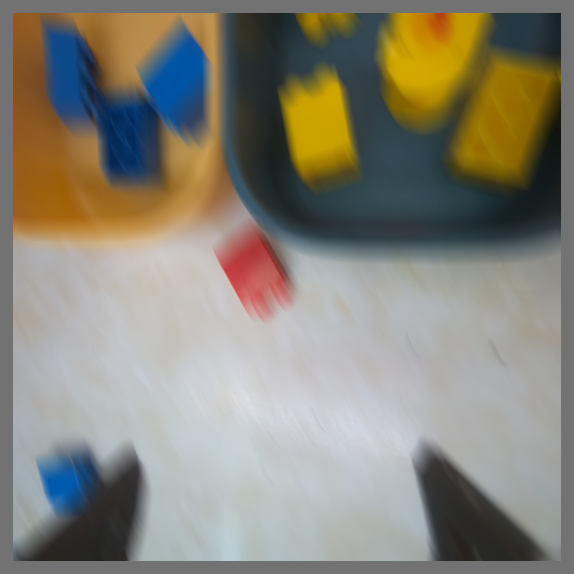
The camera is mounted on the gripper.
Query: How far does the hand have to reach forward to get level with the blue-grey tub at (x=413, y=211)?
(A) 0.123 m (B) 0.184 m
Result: (A) 0.123 m
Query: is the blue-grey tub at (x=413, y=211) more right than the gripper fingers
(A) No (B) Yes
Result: (B) Yes
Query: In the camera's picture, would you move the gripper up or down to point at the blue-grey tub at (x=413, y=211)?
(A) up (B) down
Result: (A) up
